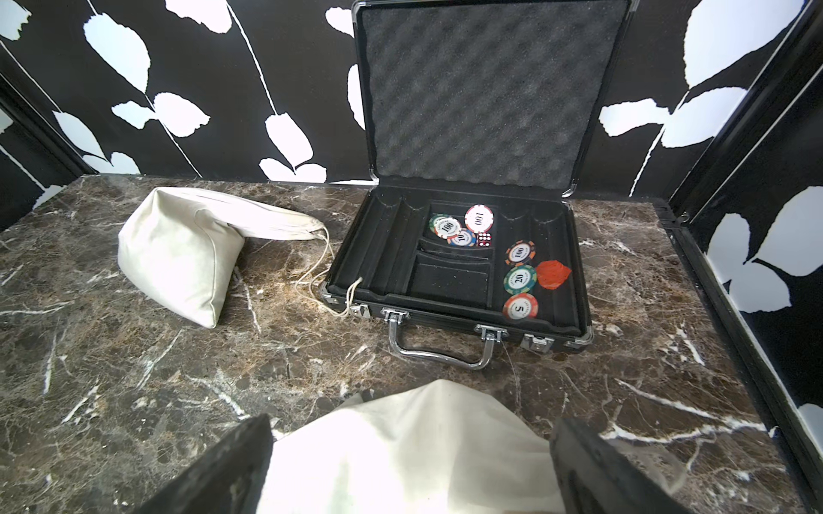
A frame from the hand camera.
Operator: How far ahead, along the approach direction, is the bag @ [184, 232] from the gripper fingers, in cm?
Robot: 24.7
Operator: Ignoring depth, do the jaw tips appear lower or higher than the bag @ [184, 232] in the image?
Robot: lower
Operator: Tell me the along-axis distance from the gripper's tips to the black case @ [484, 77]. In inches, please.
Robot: 13.8
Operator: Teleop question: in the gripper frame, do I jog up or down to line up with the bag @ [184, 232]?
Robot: down
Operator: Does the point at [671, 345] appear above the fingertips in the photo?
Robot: yes
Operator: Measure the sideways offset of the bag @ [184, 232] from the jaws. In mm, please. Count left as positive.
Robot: 260
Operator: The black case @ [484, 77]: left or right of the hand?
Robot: right
